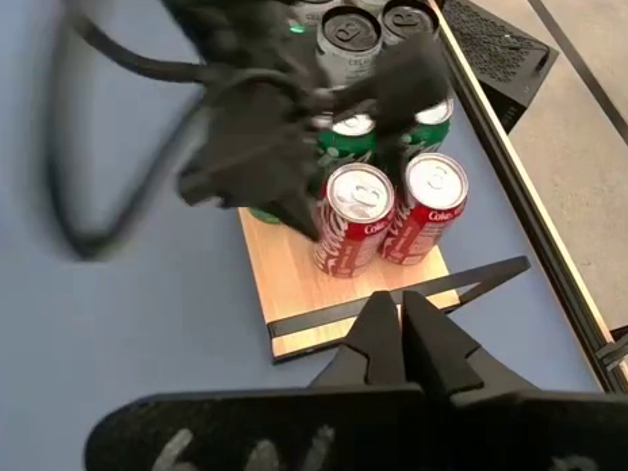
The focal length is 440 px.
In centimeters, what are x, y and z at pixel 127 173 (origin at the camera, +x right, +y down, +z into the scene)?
(-21.0, -7.0, 52.4)

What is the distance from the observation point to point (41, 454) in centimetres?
40.5

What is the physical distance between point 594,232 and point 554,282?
121.6 cm

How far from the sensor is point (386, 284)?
0.438m

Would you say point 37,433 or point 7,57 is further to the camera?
point 7,57

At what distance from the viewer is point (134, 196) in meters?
0.512

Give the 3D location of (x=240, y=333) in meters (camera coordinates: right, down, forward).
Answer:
(-0.073, 0.100, 0.457)

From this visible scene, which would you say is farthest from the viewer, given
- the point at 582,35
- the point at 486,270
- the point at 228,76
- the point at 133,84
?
the point at 582,35

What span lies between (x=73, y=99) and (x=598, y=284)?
1517mm

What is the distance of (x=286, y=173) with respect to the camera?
11.48 inches

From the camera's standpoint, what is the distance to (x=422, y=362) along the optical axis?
7.5 centimetres

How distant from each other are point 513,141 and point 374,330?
1761mm

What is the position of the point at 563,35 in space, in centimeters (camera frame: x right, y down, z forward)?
(115.7, -92.7, 191.8)

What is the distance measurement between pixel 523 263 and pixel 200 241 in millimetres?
331

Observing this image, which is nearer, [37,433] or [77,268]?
[37,433]

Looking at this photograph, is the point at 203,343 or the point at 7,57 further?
the point at 7,57

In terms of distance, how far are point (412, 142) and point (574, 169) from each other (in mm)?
1493

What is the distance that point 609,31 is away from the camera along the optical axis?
196.2 cm

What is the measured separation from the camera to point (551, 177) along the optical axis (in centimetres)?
155.6

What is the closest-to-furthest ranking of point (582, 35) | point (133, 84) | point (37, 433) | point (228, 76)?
point (228, 76) < point (37, 433) < point (133, 84) < point (582, 35)

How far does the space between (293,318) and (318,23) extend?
0.254m

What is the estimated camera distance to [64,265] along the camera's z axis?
1.560 feet

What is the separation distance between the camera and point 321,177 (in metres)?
0.422
